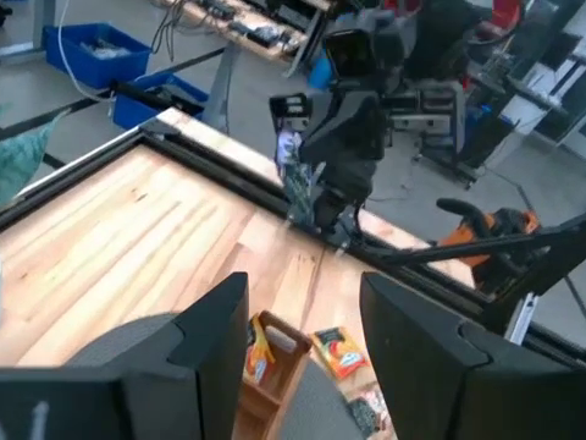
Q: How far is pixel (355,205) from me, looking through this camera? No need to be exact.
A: 70 centimeters
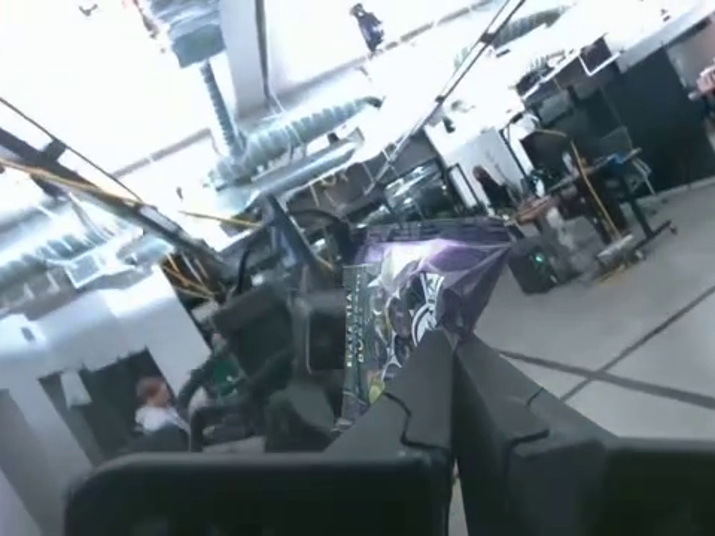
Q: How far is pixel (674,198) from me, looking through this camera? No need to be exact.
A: 526 centimeters
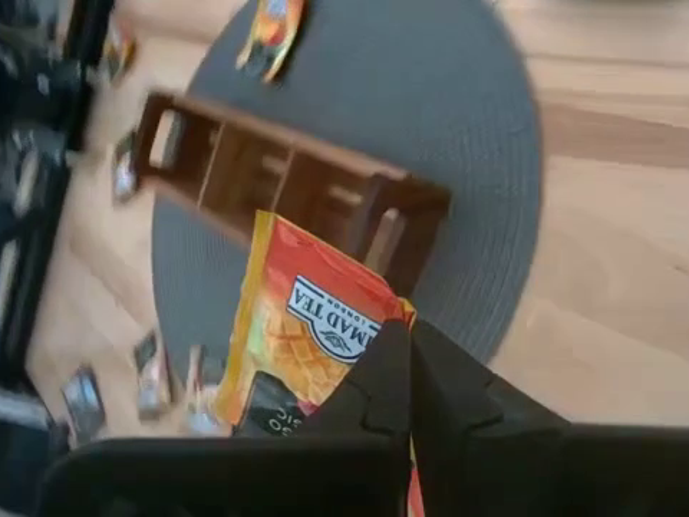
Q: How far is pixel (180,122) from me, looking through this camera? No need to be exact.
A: 37 centimeters
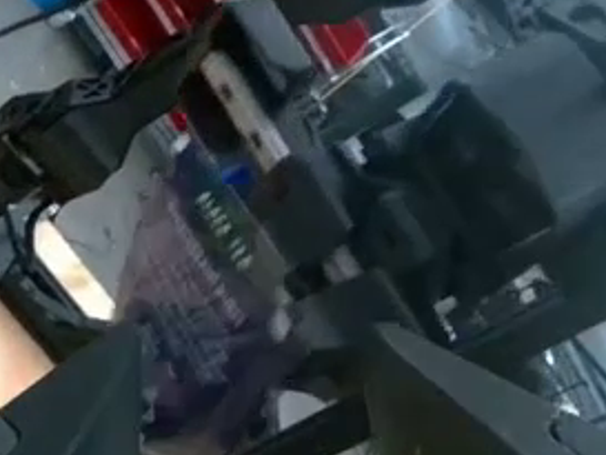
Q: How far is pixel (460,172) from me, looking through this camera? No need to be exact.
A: 21 centimeters
